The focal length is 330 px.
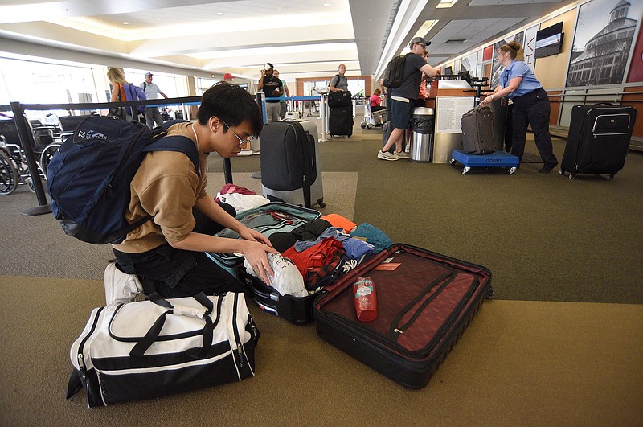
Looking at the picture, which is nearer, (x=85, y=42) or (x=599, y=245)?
(x=599, y=245)

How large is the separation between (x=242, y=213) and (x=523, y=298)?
1.74m

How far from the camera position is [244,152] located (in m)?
6.40

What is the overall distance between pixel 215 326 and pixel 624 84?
7.96 metres

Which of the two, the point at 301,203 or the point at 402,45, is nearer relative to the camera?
the point at 301,203

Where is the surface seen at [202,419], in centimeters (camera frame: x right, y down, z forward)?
(-39, 68, 110)

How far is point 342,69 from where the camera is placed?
315 inches

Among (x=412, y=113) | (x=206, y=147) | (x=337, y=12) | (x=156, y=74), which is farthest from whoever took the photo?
(x=156, y=74)

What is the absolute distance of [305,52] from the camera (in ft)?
61.3

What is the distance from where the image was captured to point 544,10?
8.50m

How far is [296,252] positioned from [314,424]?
2.71ft

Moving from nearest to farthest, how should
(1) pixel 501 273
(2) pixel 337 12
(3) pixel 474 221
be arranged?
(1) pixel 501 273 → (3) pixel 474 221 → (2) pixel 337 12

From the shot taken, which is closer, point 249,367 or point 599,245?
point 249,367

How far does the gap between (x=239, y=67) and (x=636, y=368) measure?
92.8ft

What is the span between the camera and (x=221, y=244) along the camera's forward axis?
4.34 ft

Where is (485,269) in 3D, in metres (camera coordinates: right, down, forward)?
(0.78, 0.27, 1.59)

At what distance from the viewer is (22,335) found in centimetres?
152

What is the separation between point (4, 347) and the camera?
1454 millimetres

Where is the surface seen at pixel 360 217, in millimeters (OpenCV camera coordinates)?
(327, 34, 2803)

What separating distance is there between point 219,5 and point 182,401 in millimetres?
11519

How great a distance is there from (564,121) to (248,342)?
30.2 ft

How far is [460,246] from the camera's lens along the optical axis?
2227 mm

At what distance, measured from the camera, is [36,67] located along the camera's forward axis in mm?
13547
